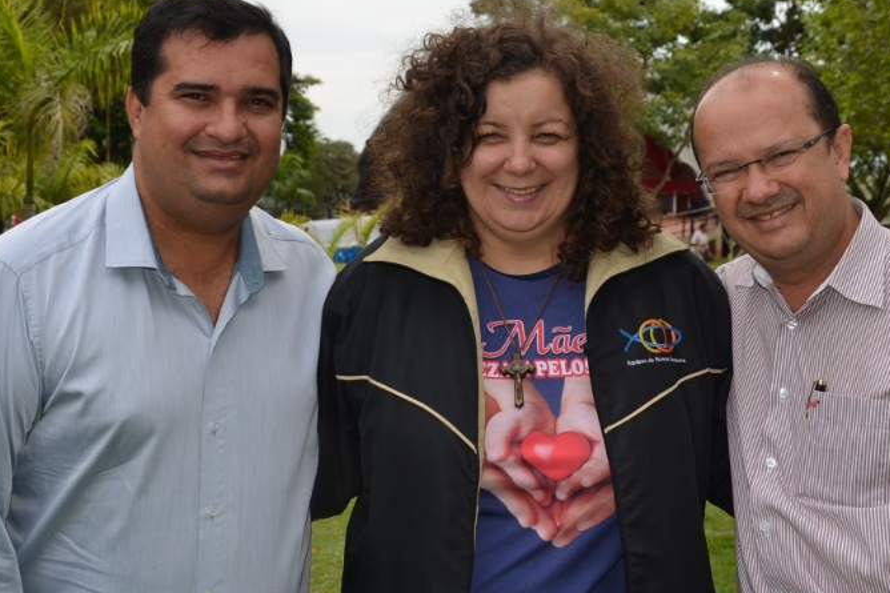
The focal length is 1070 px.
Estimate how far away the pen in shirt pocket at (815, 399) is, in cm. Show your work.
Edges: (823, 378), (807, 418)
Physical size ≈ 10.6 cm
Size in the image = sqrt((823 - 807)^2 + (418 - 378)^2) = 43 px
Depth = focal length * physical size / size in the image = 1070 * 10.6 / 43 = 263.8 cm
